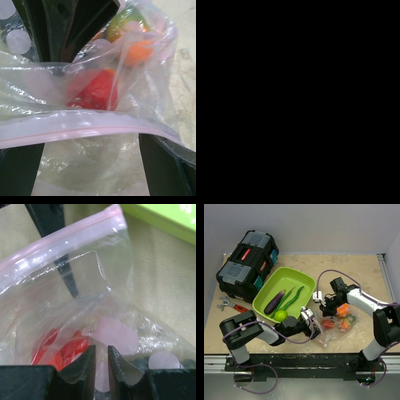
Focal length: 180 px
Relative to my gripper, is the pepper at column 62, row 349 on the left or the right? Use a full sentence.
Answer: Aligning the TCP with the pepper at column 62, row 349 requires a shift to the left.
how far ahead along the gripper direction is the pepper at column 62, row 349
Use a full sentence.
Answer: Only counting the approach direction, the pepper at column 62, row 349 is forward of the fingertip plane by 0.026 meters.
